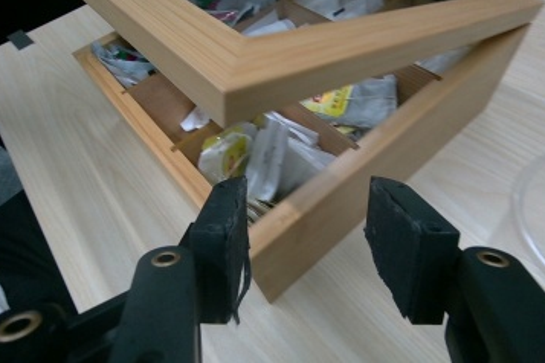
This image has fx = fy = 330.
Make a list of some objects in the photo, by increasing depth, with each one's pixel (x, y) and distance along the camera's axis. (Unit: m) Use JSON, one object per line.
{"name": "clear plastic packet", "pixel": [270, 144], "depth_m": 0.168}
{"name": "clear plastic packet", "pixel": [223, 156], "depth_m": 0.185}
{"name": "clear plastic packet", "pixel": [303, 162], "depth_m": 0.186}
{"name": "clear plastic packet", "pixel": [364, 104], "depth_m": 0.208}
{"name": "yellow packet", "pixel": [333, 104], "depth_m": 0.209}
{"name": "clear plastic packet", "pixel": [130, 67], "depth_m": 0.233}

